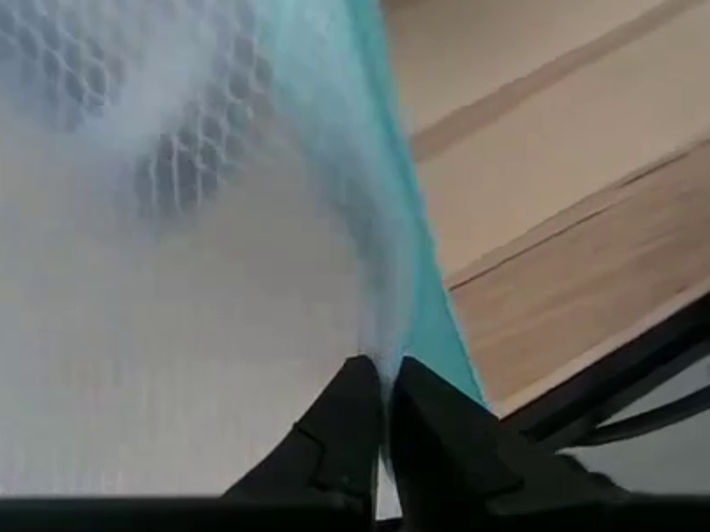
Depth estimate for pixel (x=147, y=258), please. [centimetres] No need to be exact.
16 cm.
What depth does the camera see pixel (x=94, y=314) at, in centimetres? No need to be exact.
Somewhere near 15 cm.
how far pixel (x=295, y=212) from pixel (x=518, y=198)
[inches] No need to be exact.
Just about 3 in.
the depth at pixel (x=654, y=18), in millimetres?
Roughly 188 mm from the viewpoint.
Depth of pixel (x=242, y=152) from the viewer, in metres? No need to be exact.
The camera is 0.16 m from pixel (x=242, y=152).
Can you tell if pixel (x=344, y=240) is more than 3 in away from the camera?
Yep
